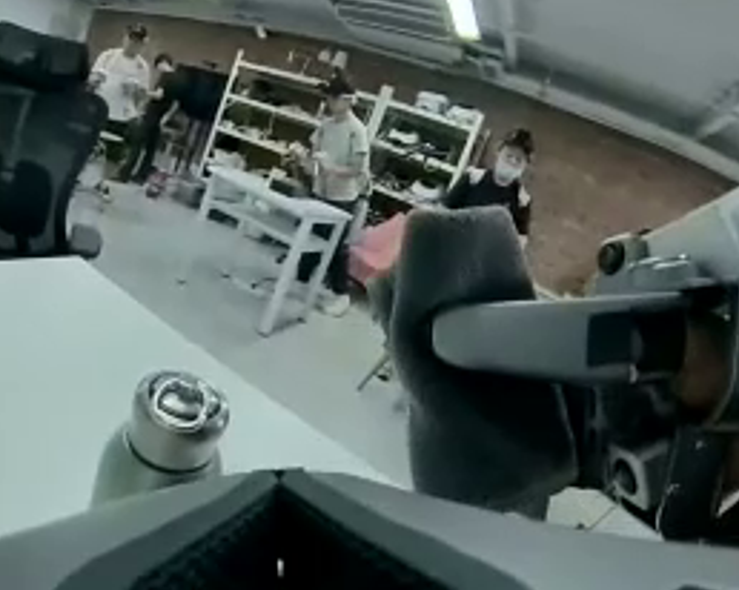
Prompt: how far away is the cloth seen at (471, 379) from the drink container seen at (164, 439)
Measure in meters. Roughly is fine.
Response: ~0.15 m

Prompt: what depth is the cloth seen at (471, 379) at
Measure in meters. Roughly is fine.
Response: ~0.18 m

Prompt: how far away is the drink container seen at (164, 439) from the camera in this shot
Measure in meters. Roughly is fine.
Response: ~0.19 m

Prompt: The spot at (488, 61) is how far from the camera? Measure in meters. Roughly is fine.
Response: ~4.02 m

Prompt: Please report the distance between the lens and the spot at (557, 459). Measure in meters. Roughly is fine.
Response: ~0.19 m

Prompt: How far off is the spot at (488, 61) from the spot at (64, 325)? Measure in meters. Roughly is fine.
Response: ~4.58 m

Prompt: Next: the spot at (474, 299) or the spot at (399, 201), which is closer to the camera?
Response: the spot at (474, 299)

